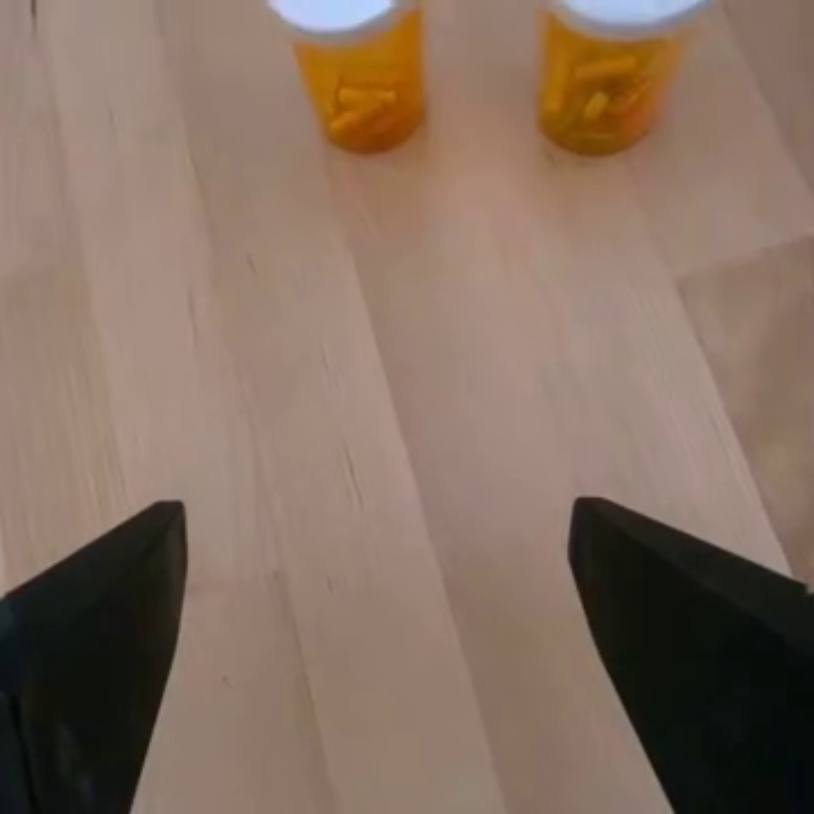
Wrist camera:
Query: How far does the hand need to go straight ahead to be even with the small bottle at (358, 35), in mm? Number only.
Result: 120
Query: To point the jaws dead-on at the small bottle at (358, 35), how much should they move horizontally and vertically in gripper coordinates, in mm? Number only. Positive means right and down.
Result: (1, -80)
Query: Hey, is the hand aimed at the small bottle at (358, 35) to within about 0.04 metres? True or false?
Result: false
